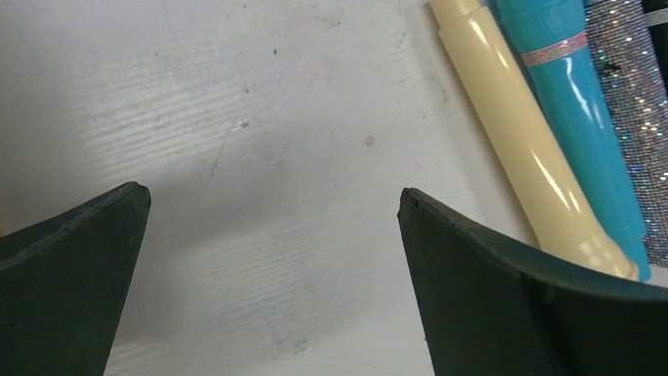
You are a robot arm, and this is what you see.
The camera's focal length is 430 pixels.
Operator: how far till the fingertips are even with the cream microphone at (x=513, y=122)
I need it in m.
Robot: Close to 0.094 m.
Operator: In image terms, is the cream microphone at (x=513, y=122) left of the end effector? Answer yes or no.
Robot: no
